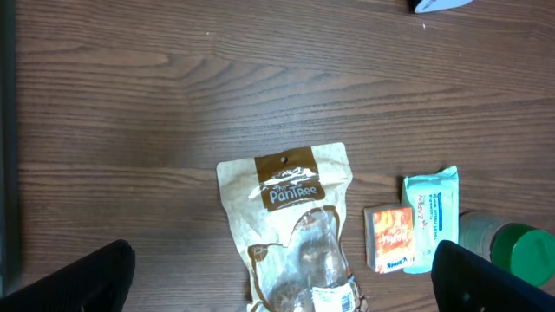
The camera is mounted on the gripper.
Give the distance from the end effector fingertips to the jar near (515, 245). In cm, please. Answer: 33.4 centimetres.
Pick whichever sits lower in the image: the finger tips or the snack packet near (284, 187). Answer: The finger tips.
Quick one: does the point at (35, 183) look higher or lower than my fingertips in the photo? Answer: Higher.
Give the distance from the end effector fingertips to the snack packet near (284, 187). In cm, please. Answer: 21.5 centimetres.
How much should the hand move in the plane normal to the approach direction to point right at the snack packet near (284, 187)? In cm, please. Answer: Right 0.7 centimetres, then down 9.5 centimetres.
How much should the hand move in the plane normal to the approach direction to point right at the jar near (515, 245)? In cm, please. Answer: Right 25.6 centimetres, then down 14.6 centimetres.
